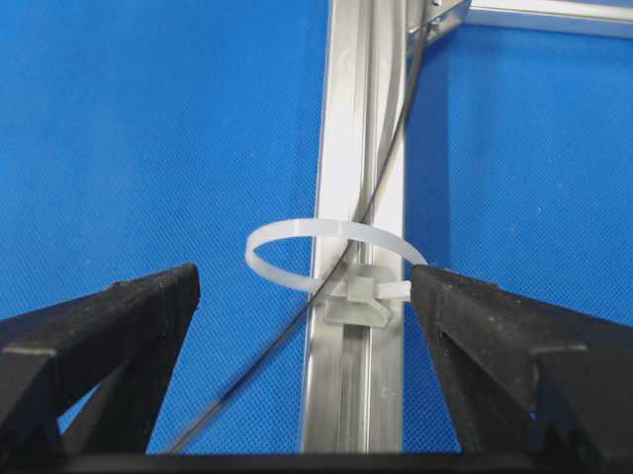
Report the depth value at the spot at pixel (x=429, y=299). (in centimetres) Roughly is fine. 15 centimetres
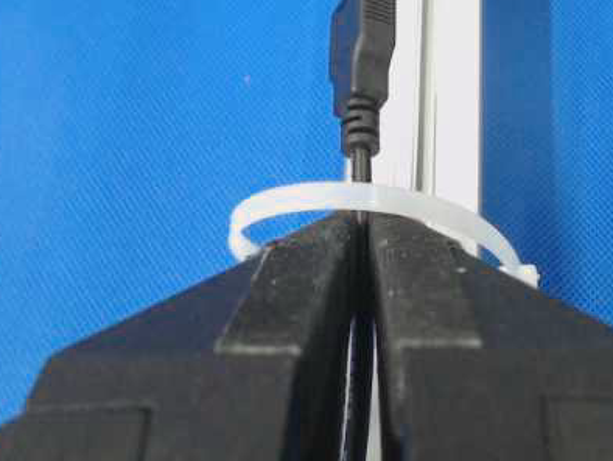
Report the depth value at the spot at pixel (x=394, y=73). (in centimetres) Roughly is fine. 22 centimetres
